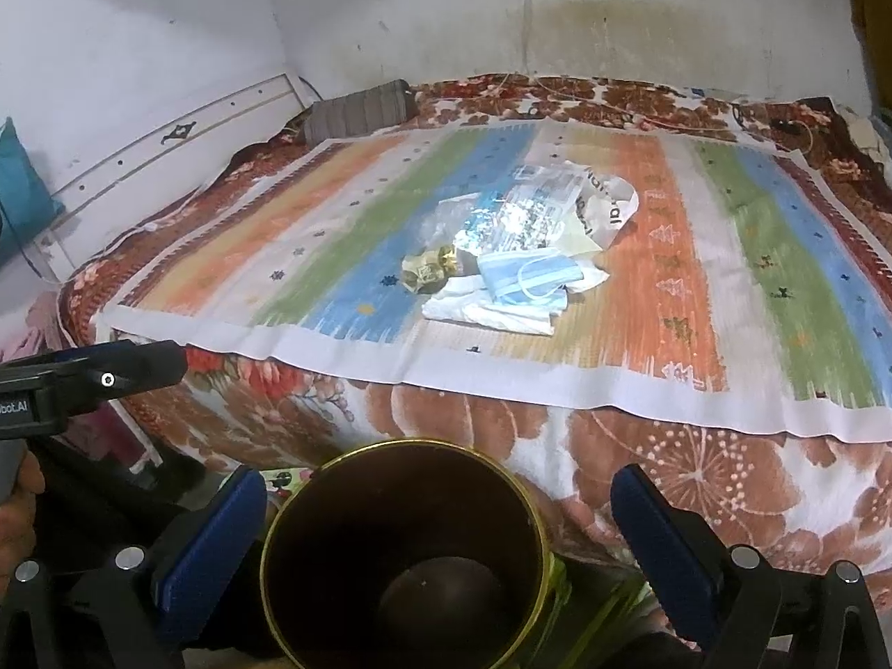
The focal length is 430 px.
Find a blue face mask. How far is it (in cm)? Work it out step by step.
Position in the image: (518, 276)
Edge pixels: (485, 280), (583, 274)
Apparent size = sqrt((583 - 485)**2 + (280 - 274)**2) = 98 px
Real size ~ 9.5 cm
Depth = focal length * real size / apparent size = 430 * 9.5 / 98 = 41.7 cm
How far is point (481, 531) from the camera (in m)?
0.46
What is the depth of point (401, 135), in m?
1.08
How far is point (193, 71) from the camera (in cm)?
106.1
